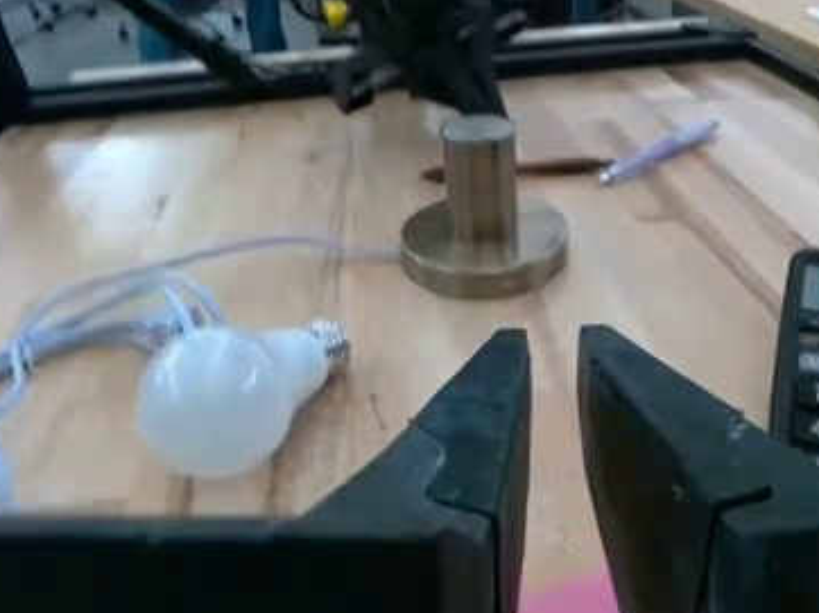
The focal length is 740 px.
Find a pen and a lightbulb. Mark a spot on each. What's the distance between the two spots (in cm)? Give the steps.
Pen: at (695, 134), depth ≈ 56.0 cm
Lightbulb: at (227, 385), depth ≈ 27.1 cm
Difference across the image ≈ 28.6 cm
Depth difference = 56.0 - 27.1 = 28.9 cm
Total distance = √(difference across the image² + depth difference²) = √(28.6² + 28.9²) = 40.7 cm
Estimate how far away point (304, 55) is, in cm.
79.4
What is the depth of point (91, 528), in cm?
3.5
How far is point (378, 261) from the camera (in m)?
0.43
